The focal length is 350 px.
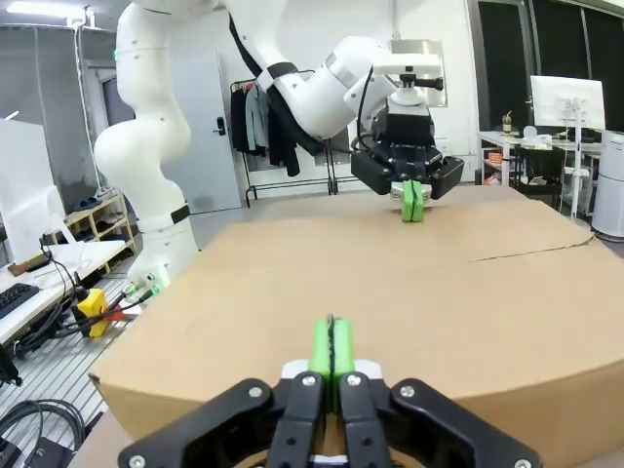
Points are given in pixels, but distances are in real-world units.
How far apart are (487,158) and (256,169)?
264.7cm

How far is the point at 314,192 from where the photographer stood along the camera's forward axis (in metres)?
4.198

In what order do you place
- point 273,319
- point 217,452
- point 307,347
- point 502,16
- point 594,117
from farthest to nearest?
point 502,16
point 594,117
point 273,319
point 307,347
point 217,452

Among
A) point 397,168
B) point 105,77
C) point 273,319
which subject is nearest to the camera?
point 273,319

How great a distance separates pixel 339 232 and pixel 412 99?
185 millimetres

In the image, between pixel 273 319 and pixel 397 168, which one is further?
pixel 397 168

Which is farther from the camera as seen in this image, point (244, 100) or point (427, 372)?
point (244, 100)

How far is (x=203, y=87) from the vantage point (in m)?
3.580

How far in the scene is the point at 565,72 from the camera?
3195 mm

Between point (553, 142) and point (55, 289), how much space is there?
328.2 cm

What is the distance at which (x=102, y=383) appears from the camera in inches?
5.91

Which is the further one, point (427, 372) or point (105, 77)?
point (105, 77)

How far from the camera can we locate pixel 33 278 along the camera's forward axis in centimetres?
78.1

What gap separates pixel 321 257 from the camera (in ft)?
0.823

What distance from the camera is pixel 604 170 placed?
2002mm

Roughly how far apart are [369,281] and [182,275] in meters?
0.148

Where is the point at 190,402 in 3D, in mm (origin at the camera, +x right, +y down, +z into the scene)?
(-56, 73, 141)

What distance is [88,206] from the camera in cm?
267.2

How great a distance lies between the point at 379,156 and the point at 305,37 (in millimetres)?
3867

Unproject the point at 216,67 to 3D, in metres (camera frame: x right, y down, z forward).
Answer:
(-1.082, -1.976, 3.491)

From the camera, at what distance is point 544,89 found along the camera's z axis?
2.103 meters

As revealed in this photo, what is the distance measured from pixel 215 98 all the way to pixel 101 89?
2086 mm

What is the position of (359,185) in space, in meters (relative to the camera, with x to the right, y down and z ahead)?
(0.553, -0.679, 4.082)
